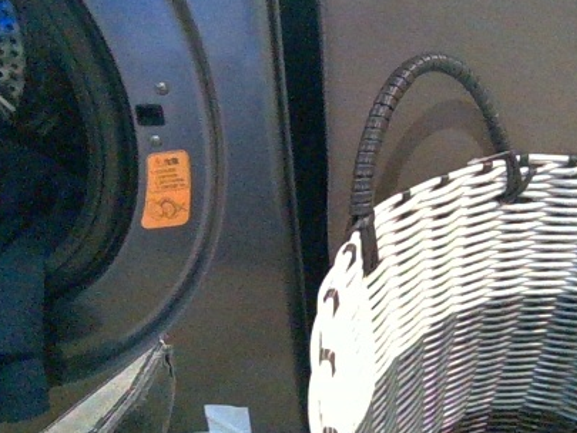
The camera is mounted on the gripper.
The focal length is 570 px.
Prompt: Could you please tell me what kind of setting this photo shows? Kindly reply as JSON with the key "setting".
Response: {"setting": "laundry area"}

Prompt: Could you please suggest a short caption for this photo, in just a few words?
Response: White woven basket beside a washing machine

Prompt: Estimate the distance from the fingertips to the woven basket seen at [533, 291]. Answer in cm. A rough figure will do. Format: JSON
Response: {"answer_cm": 29}

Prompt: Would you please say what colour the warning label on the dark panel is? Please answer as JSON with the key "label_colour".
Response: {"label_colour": "orange"}

